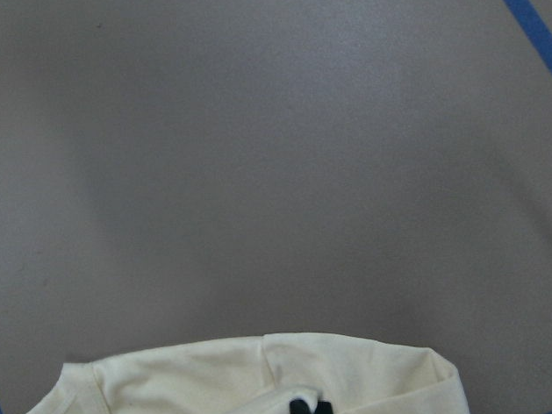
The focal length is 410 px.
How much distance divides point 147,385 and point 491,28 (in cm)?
28.0

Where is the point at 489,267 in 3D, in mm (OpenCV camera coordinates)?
(108, 30, 205)

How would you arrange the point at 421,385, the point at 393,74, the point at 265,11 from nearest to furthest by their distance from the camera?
1. the point at 421,385
2. the point at 393,74
3. the point at 265,11

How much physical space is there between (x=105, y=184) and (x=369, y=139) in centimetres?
16.9

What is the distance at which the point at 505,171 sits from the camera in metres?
0.206

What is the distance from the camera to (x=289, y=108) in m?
0.237

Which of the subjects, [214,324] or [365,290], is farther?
[214,324]

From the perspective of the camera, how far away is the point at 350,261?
221 mm

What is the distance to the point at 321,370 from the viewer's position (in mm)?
216

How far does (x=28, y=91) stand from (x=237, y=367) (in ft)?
0.775

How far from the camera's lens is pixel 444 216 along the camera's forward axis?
0.211 meters

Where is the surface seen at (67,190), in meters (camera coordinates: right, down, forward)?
(-0.140, -0.011, 0.271)

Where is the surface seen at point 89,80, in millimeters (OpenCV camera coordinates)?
(-125, -85, 272)

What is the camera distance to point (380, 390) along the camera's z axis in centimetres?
20.6

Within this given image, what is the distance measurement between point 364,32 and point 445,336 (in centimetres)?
17.0

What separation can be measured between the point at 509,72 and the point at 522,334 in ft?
0.437

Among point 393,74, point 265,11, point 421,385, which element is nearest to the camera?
point 421,385

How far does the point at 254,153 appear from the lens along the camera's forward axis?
24.0 centimetres

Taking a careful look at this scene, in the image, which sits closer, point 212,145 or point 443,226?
point 443,226

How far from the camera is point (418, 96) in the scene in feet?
0.719

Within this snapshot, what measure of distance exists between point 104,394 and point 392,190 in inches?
8.40

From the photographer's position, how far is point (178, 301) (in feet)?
0.806

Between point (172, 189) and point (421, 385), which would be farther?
point (172, 189)
